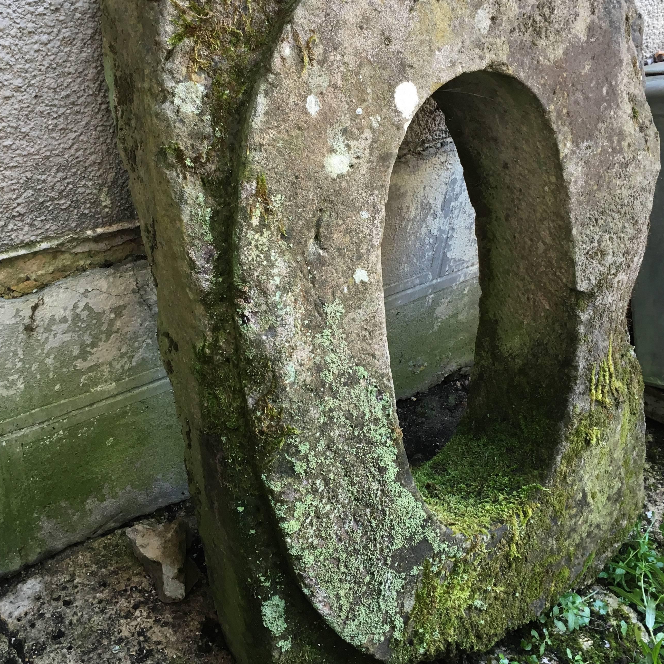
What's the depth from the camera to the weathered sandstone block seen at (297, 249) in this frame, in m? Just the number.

0.945

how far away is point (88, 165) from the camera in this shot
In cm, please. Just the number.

109.5

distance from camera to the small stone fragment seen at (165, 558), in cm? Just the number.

117.6

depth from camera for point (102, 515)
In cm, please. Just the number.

124.5

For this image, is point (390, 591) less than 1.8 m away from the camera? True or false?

True

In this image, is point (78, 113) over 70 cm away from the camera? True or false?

True

